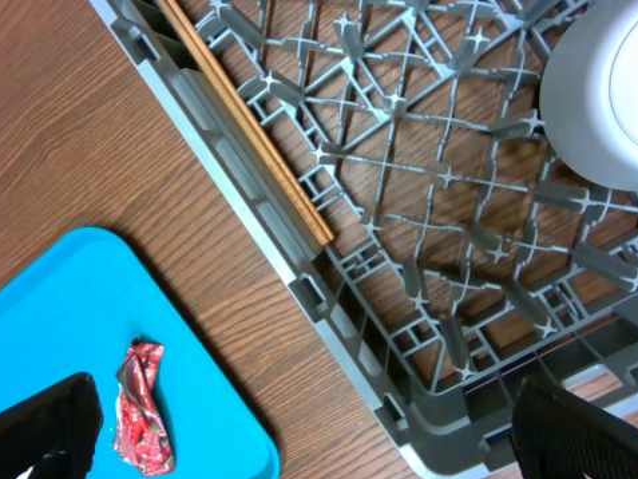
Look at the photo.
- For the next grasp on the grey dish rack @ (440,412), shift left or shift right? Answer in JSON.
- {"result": "right"}
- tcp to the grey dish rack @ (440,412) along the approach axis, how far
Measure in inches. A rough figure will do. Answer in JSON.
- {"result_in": 7}
